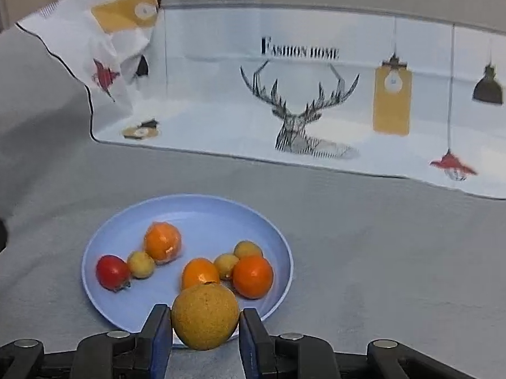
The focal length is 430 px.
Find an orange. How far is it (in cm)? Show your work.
Position in the image: (253, 274)
Opposite edges: (238, 262), (267, 291)
Size in pixels = sqrt((267 - 238)**2 + (291 - 262)**2) = 41 px
Actual size ~ 3.6 cm
Distance from the camera = focal length * actual size / size in pixels = 430 * 3.6 / 41 = 37.8 cm
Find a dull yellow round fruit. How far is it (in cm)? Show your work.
Position in the image: (205, 310)
Opposite edges: (201, 284), (210, 349)
Size in pixels = sqrt((210 - 201)**2 + (349 - 284)**2) = 66 px
Actual size ~ 2.1 cm
Distance from the camera = focal length * actual size / size in pixels = 430 * 2.1 / 66 = 13.7 cm
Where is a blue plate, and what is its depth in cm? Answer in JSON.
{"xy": [211, 225], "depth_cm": 45.3}
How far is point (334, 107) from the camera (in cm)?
64.1
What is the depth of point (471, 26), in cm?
52.3
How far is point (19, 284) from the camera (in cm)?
38.7
